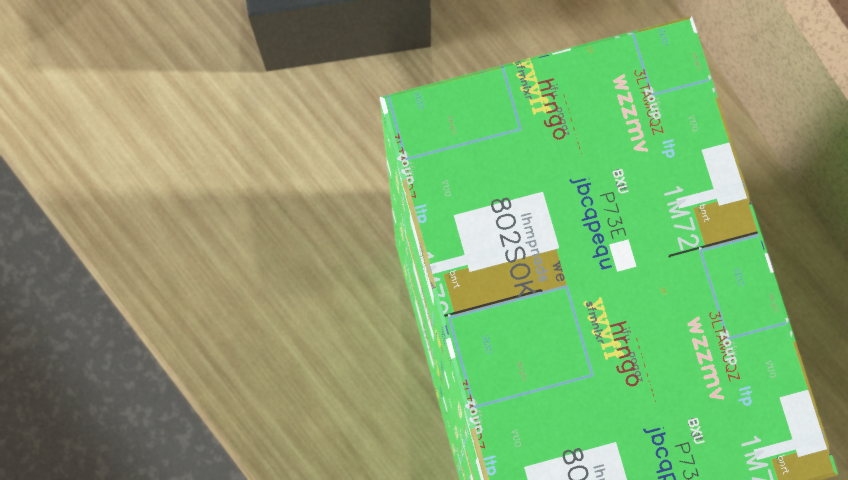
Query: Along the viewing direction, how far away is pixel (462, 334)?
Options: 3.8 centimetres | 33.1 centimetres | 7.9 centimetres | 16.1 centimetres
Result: 33.1 centimetres
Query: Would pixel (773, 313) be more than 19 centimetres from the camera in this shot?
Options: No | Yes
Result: Yes
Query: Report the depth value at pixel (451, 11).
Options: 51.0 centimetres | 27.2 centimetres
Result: 51.0 centimetres
